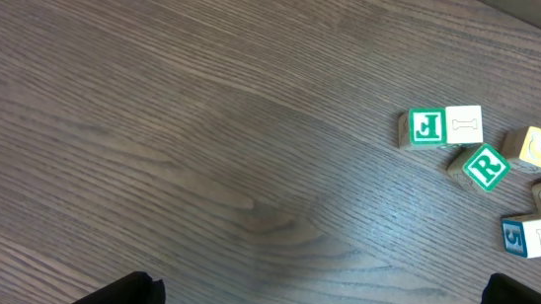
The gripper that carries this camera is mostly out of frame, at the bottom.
Q: The yellow cube located at (x=532, y=146) closer than 100 millimeters to the fingertips? (Y/N)
A: N.
Q: Estimate how far the white cube located at (x=532, y=231) sits to the left or right of the gripper tips.
A: Around 179 millimeters to the right.
Q: Determine the axial distance between the fingertips and the white cube located at (x=532, y=231).
A: 140 millimeters more.
